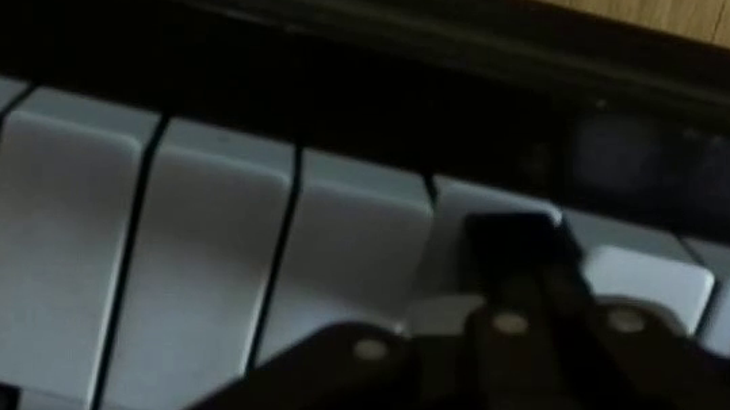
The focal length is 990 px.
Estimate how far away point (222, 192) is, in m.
0.16
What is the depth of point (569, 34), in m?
0.20
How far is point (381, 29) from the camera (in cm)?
17.4
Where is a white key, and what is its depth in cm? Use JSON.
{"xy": [221, 169], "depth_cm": 15.5}
